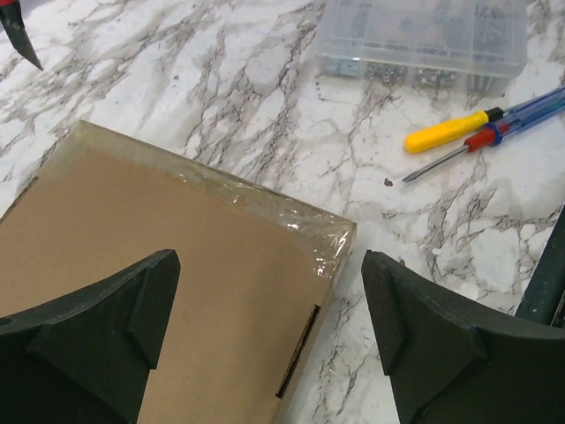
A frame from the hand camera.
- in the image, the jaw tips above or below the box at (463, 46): Below.
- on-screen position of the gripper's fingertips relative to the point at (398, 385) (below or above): Above.
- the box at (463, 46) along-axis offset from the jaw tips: 27 cm.
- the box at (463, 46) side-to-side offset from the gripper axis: 18 cm to the right.
